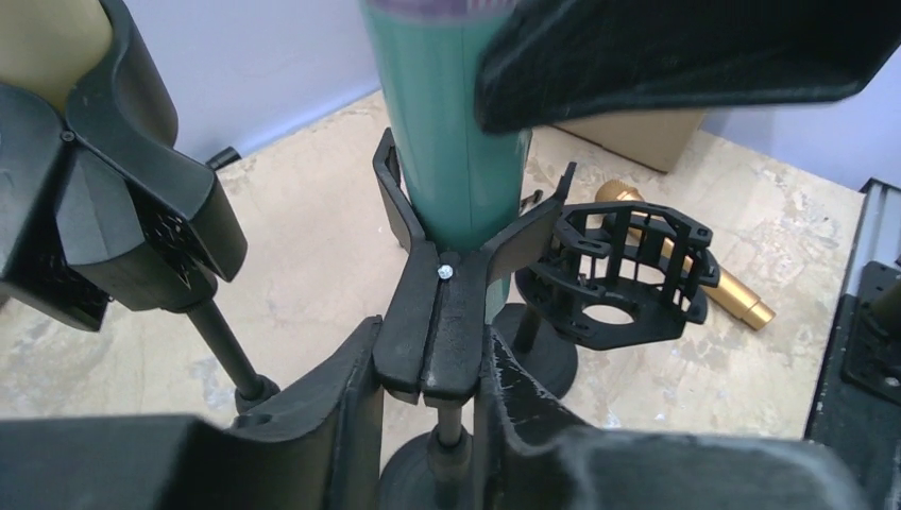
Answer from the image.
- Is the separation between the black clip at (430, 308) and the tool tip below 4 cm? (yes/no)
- Yes.
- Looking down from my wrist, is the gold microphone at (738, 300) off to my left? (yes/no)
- No.
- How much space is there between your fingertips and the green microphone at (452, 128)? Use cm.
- 7.3 cm.
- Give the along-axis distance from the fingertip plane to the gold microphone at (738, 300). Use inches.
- 8.0 in.
